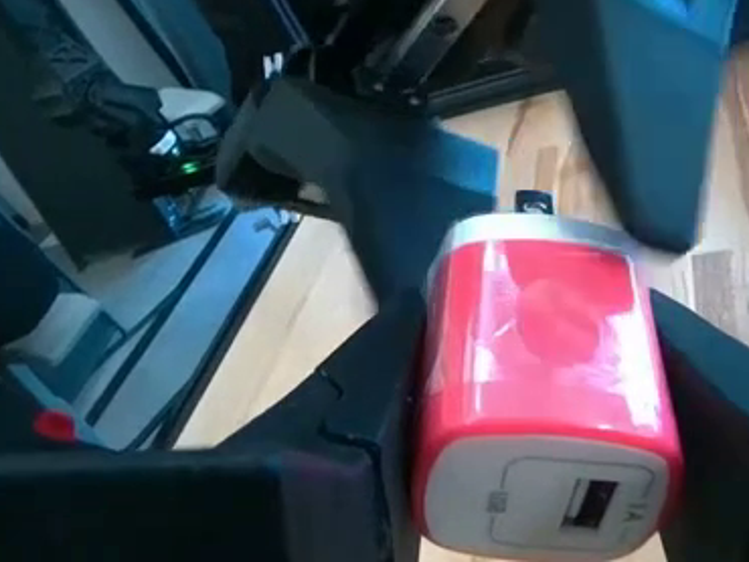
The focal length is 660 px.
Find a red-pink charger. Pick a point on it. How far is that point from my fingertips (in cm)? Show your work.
Where the fingertips would meet: at (535, 307), depth ≈ 10.9 cm
Red-pink charger: at (547, 443), depth ≈ 6.7 cm
Ahead = object depth − fingertip depth = 6.7 − 10.9 = -4.2 cm
Right of the fingertips ≈ -0.3 cm
Down from the fingertips ≈ 0.7 cm
Total distance = √(ahead² + right² + down²) = √((-4.2)² + (-0.3)² + 0.7²) = 4.3 cm
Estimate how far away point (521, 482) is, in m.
0.070
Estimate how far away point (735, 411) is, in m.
0.066
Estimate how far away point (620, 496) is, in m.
0.072
